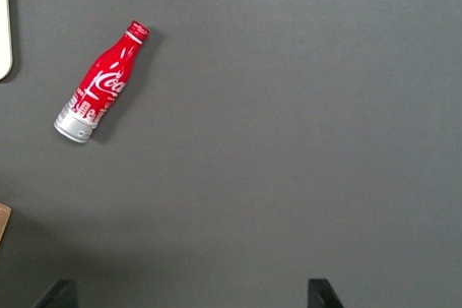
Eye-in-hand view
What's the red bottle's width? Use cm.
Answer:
about 5.0 centimeters
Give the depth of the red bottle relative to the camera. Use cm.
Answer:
about 53.3 centimeters
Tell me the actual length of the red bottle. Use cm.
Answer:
about 18.9 centimeters
